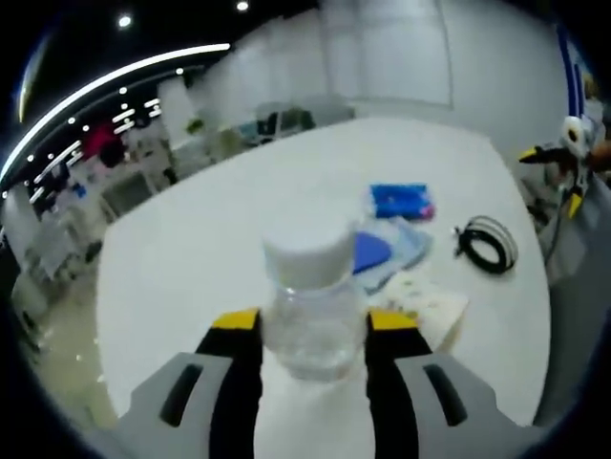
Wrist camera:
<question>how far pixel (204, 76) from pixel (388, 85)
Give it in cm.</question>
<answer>476.1 cm</answer>
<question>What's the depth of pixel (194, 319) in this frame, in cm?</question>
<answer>22.2 cm</answer>
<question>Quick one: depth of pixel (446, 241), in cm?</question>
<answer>28.7 cm</answer>
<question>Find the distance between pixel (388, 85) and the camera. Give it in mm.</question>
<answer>1859 mm</answer>
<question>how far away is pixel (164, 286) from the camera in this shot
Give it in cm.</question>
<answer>27.3 cm</answer>
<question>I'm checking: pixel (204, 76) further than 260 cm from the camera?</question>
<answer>yes</answer>
